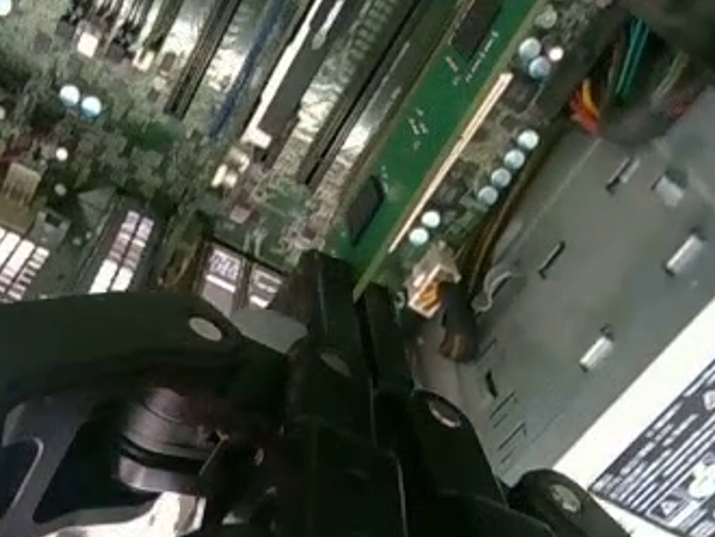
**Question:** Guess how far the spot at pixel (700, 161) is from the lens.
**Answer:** 269mm

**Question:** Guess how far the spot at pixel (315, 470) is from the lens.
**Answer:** 91mm

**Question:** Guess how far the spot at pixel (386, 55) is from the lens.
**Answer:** 339mm

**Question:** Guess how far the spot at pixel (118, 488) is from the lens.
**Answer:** 105mm

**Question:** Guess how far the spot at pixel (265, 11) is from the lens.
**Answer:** 337mm

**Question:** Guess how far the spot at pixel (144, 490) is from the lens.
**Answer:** 107mm

